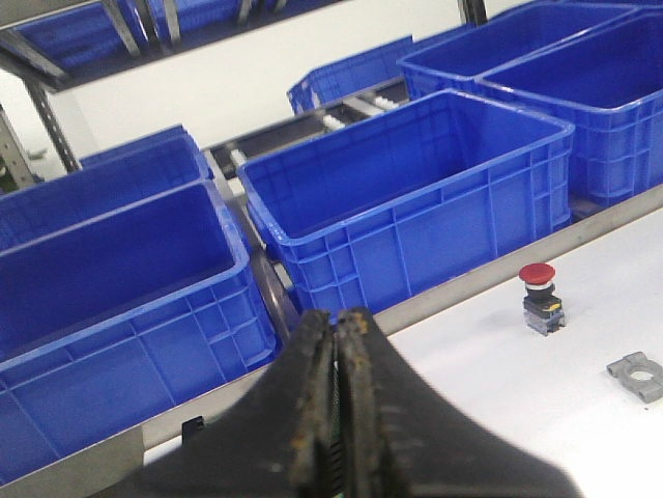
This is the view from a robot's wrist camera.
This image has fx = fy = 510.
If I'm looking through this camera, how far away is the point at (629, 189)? 76.2 centimetres
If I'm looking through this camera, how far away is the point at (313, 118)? 156.1 centimetres
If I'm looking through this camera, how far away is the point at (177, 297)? 56.2 centimetres
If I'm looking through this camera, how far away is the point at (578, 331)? 58.6 centimetres
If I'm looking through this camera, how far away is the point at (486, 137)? 87.6 centimetres
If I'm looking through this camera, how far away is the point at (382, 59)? 184.3 centimetres
